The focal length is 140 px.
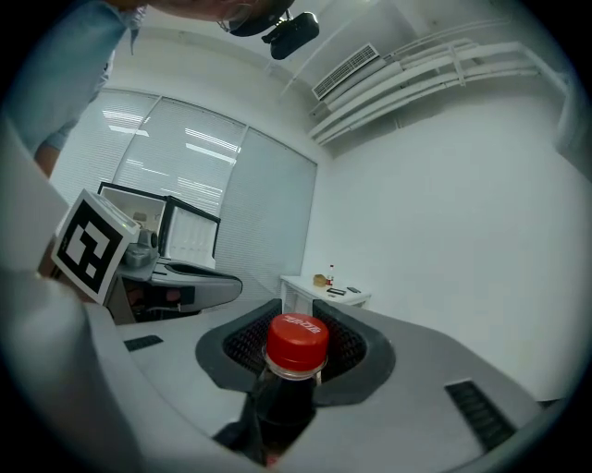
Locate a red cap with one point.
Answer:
(297, 345)

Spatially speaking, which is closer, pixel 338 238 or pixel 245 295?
pixel 245 295

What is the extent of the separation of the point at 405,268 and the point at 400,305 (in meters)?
0.33

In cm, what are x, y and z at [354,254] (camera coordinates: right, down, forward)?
(62.9, 26.0, 148.9)

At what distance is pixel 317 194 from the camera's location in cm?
191.9

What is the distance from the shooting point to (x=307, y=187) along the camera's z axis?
183.4cm

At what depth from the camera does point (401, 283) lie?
40.52 inches

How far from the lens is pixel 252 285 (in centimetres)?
140.2

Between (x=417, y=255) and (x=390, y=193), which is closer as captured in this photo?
(x=417, y=255)

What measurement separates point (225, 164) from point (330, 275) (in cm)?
152.7

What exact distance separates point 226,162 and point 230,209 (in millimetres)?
495

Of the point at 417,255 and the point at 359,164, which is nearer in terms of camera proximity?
the point at 417,255

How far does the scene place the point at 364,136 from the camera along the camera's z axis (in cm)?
163.3

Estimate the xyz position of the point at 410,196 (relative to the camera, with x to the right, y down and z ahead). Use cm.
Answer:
(105.7, -33.1, 109.5)

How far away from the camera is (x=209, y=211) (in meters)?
1.18

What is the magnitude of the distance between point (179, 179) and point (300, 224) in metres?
1.39

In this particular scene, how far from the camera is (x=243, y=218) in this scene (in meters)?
1.37

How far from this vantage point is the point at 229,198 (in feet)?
4.20
